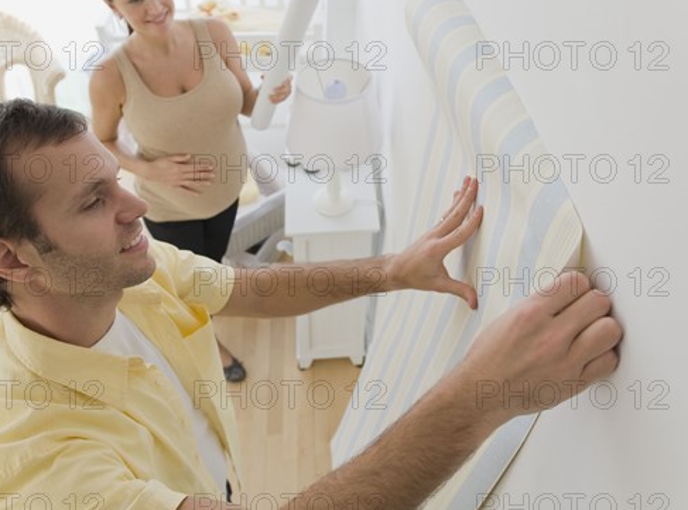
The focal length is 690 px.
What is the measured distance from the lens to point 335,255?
2.23 meters

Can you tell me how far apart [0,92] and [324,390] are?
2.01 meters

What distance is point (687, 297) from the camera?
0.57m

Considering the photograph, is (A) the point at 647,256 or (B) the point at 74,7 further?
(B) the point at 74,7

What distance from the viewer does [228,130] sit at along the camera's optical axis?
2.03 meters

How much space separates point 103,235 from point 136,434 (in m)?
0.31

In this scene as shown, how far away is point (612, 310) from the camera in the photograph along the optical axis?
73cm

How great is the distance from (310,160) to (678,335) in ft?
5.22

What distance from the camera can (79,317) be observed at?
3.55ft

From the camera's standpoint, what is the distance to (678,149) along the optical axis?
56cm

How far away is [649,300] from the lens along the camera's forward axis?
0.64 m

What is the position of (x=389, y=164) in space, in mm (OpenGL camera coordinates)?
(145, 291, -2208)

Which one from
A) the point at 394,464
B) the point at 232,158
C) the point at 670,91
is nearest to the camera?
the point at 670,91

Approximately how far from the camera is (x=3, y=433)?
925mm

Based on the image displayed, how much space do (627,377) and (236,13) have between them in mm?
2868

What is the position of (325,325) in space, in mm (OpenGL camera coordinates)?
(-65, -249, -2433)

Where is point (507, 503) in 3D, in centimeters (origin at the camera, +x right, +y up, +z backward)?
(23, -35, -98)

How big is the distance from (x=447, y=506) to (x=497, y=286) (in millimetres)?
368

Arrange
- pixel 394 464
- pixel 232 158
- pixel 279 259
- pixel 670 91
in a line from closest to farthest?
pixel 670 91, pixel 394 464, pixel 232 158, pixel 279 259

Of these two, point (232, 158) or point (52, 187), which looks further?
point (232, 158)

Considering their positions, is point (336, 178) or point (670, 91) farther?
point (336, 178)

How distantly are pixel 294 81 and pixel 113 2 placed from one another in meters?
0.63

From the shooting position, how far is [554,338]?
28.8 inches
